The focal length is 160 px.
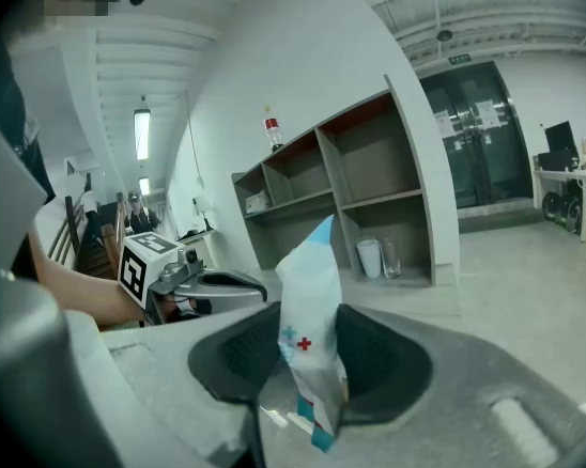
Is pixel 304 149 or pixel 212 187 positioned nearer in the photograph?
pixel 304 149

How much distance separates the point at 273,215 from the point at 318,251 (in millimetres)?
845

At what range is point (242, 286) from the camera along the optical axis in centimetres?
19.2

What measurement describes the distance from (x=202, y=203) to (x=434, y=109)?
3.647 meters

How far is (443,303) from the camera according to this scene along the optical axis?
28.0 centimetres

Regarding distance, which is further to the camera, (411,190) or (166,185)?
(166,185)

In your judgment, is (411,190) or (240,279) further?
(411,190)

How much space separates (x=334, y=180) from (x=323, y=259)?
0.447 metres

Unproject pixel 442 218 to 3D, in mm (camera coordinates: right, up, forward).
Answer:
(466, 43, 379)

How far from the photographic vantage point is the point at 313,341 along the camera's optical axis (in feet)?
0.311

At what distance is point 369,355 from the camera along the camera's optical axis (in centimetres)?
6.3

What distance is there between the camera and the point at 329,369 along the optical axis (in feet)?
0.303

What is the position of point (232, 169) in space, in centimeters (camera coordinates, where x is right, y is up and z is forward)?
(-44.3, 45.7, 108.5)

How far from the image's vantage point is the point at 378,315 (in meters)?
0.071

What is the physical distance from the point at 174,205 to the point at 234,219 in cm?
277.9

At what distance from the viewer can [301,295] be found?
0.096 meters

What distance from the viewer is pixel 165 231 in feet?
12.799

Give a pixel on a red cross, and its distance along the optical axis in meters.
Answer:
(306, 343), 0.095 meters
